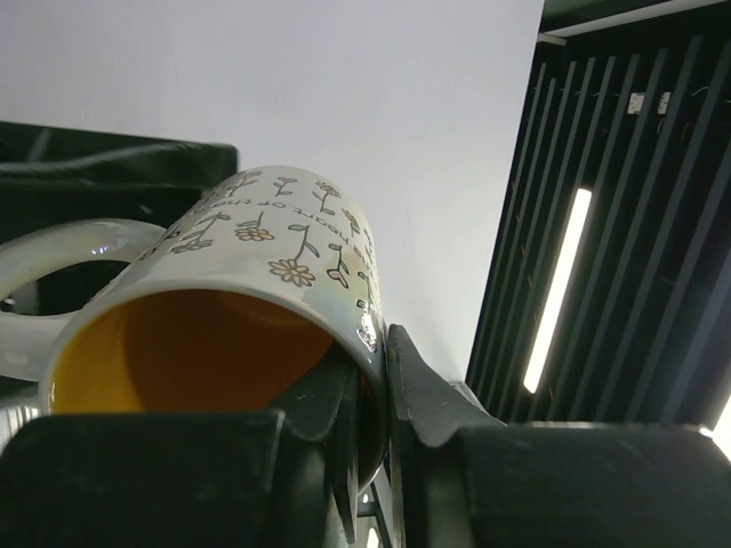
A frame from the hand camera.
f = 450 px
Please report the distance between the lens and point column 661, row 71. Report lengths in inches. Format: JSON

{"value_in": 75.9}

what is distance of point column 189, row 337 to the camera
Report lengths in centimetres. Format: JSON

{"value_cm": 17.0}

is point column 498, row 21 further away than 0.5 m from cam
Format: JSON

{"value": true}

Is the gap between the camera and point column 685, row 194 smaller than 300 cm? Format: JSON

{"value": true}

